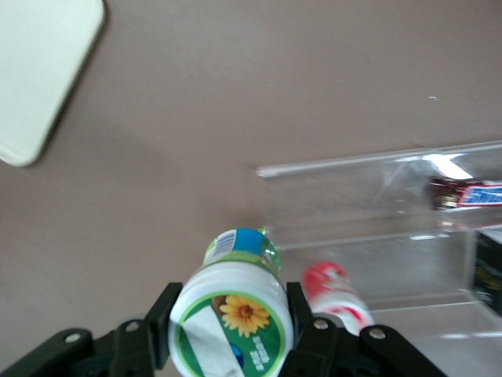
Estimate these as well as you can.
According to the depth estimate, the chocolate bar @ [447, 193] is 37 cm from the camera.
